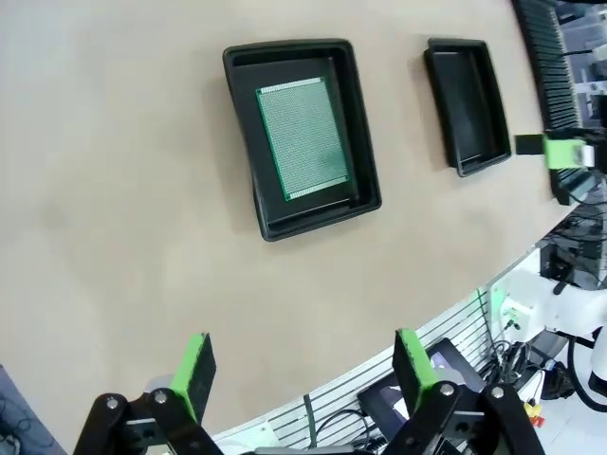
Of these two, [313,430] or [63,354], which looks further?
[313,430]

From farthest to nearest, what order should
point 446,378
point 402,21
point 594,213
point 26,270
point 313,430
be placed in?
point 594,213, point 313,430, point 402,21, point 26,270, point 446,378

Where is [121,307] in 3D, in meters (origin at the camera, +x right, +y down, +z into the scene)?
(-0.181, 0.075, 0.303)

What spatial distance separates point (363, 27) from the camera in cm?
36.1

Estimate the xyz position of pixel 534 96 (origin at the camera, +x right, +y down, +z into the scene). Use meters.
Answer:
(0.452, -0.266, 0.525)

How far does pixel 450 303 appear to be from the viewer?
1.605 ft

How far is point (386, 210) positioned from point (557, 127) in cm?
47.6

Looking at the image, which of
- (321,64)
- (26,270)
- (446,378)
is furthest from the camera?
(321,64)

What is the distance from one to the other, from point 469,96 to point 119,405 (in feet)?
1.75

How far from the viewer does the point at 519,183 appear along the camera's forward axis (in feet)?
1.72

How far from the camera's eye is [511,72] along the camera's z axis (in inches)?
19.14

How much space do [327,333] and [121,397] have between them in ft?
1.09

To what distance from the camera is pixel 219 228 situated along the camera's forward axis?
333mm

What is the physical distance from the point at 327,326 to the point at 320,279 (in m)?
0.06

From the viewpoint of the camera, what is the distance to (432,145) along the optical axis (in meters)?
0.43

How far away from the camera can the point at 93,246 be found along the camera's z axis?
0.932 ft

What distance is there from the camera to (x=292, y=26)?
1.073ft

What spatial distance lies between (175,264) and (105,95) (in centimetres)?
18.0

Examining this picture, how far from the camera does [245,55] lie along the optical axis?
0.29 meters

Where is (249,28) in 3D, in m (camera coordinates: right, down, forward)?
(-0.056, -0.211, 0.310)

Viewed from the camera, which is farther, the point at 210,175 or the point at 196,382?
the point at 210,175

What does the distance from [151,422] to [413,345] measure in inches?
3.91

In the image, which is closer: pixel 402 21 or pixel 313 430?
pixel 402 21
